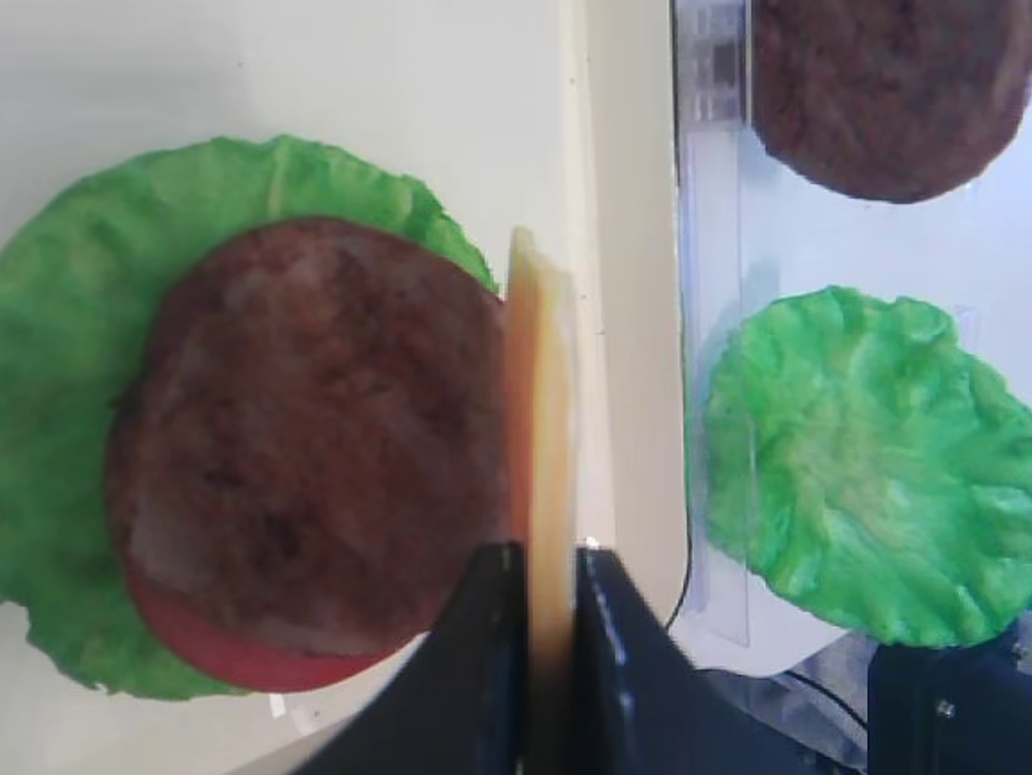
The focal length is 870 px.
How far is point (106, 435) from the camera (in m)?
0.170
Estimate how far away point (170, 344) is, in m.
0.162
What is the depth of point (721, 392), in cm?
29.1
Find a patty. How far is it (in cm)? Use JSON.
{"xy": [306, 466], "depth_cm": 17.3}
